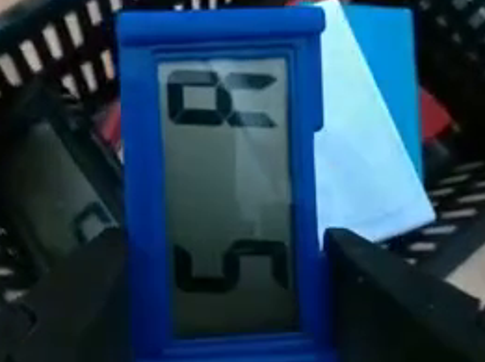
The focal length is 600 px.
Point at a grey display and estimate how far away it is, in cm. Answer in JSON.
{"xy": [225, 93], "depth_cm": 9.8}
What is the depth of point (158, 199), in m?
0.097
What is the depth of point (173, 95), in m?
0.099
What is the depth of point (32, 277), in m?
0.145
